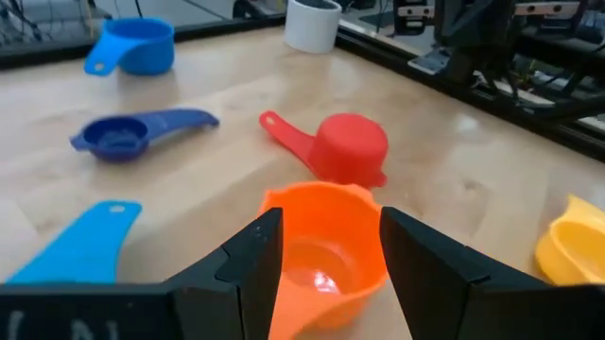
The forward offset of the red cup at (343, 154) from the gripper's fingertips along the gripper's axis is 17.0 cm.
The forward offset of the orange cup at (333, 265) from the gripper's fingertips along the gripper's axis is 9.1 cm.
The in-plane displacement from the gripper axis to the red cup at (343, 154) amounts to 2.4 cm to the right and 2.3 cm down.
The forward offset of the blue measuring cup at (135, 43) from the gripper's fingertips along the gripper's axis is 27.9 cm.
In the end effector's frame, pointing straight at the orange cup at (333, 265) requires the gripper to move down.
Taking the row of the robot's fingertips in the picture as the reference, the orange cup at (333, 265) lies below it.
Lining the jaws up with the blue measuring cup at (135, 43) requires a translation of 20.5 cm to the left and 7.6 cm up.
